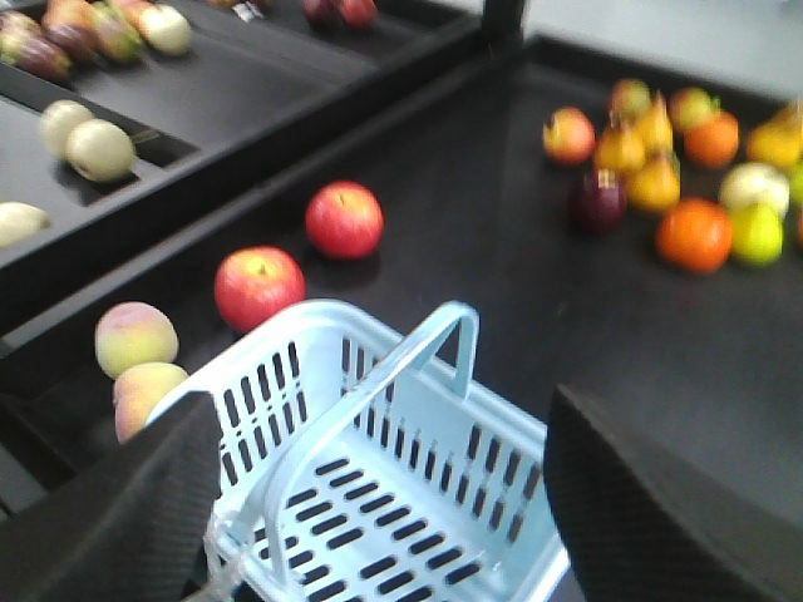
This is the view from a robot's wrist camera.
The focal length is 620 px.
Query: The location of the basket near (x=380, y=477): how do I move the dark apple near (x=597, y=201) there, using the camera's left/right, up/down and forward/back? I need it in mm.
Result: left: 280, down: 280, back: 237
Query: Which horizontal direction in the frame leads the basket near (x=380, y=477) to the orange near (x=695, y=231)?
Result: right
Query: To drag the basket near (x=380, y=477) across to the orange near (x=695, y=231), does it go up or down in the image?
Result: up
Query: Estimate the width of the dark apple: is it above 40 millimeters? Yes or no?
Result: yes
